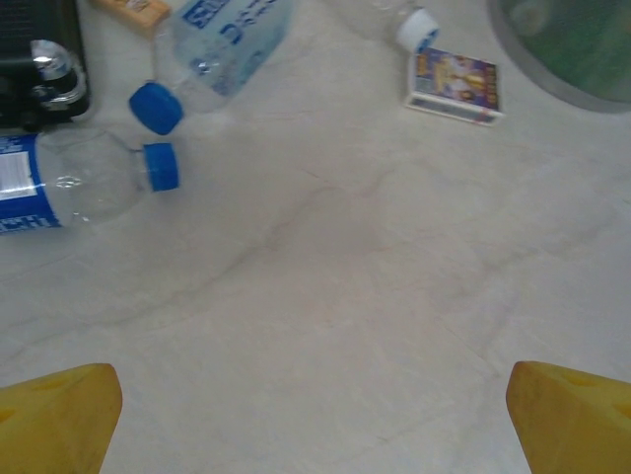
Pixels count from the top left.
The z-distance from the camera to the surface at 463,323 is 11.2 in.
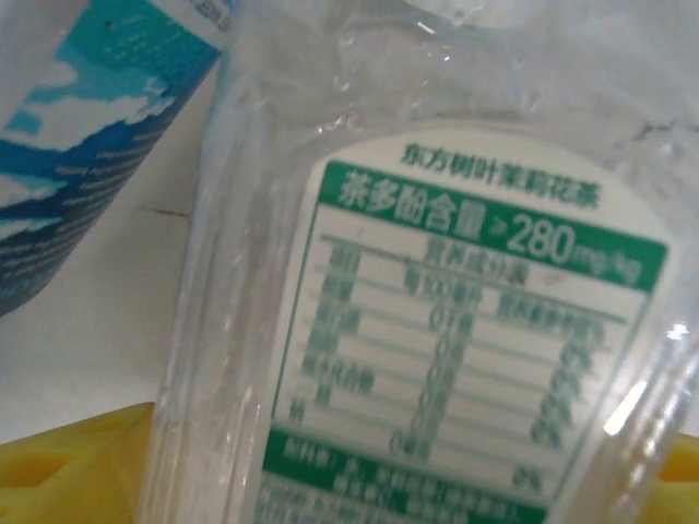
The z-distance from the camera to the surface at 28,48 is 1.8 in.
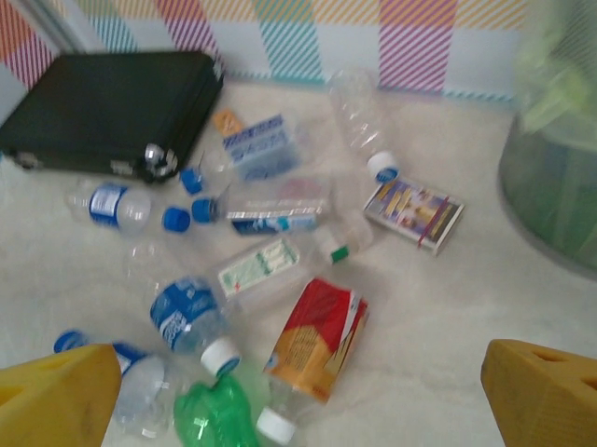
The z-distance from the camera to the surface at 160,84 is 19.6 in.
